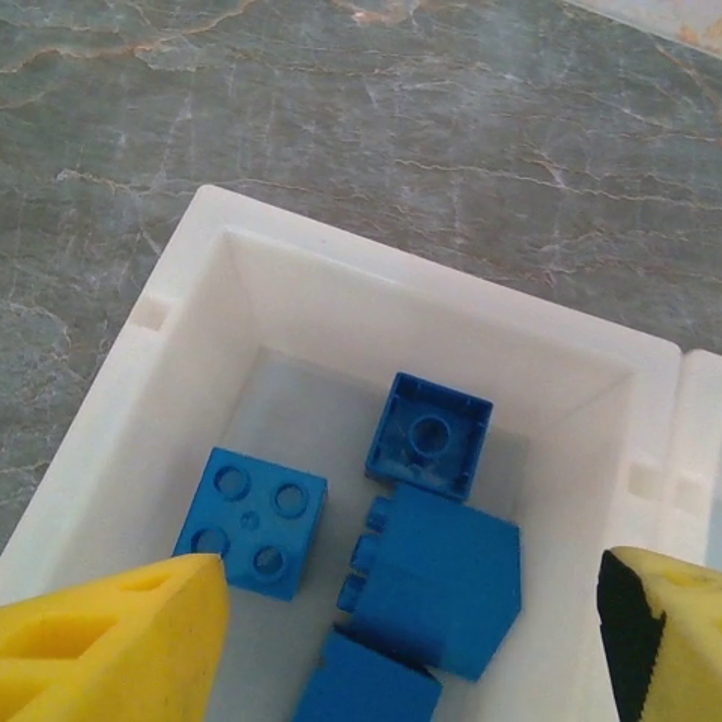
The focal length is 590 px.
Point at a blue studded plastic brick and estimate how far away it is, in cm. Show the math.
Pixel: (254, 510)
Edge pixels: (232, 583), (268, 462)
Apparent size = sqrt((268 - 232)**2 + (583 - 462)**2) = 126 px
Real size ~ 3.1 cm
Distance from the camera = focal length * real size / apparent size = 590 * 3.1 / 126 = 14.5 cm
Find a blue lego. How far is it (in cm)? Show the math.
Pixel: (429, 597)
Edge pixels: (352, 553), (516, 613)
Apparent size = sqrt((516 - 352)**2 + (613 - 553)**2) = 175 px
Real size ~ 4.6 cm
Distance from the camera = focal length * real size / apparent size = 590 * 4.6 / 175 = 15.5 cm
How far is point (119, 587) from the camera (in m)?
0.079
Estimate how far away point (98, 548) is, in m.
0.124
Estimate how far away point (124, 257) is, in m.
0.214
